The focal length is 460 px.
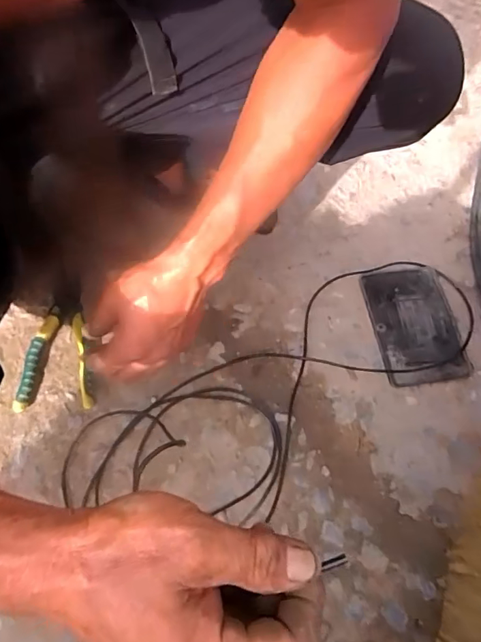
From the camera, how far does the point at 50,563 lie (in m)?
0.21

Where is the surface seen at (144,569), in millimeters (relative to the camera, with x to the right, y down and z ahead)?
(-41, 105, 208)

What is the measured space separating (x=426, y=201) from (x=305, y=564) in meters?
0.69

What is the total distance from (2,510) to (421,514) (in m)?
0.52

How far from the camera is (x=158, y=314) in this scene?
0.40 meters

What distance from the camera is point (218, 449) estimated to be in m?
0.60

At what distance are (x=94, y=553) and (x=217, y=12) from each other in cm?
41.0

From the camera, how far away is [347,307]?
0.68 m

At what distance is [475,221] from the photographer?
2.454ft

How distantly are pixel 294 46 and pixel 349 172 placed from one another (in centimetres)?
47.8

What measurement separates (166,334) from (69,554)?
8.35 inches

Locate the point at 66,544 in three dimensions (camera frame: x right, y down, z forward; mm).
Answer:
(-79, 99, 216)

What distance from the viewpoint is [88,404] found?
0.59 metres

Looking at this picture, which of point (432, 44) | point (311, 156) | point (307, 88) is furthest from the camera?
point (432, 44)

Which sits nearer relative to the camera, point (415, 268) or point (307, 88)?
point (307, 88)

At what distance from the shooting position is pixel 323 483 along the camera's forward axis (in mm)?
599

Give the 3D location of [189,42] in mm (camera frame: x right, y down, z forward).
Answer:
(-45, -247, 383)

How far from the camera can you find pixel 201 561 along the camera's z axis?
8.41 inches

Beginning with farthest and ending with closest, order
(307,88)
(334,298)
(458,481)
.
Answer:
1. (334,298)
2. (458,481)
3. (307,88)

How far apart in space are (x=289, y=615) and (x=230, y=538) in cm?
4.4

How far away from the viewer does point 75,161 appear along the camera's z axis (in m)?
0.66

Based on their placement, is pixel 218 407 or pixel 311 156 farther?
pixel 218 407

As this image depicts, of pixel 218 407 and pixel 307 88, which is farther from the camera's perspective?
pixel 218 407
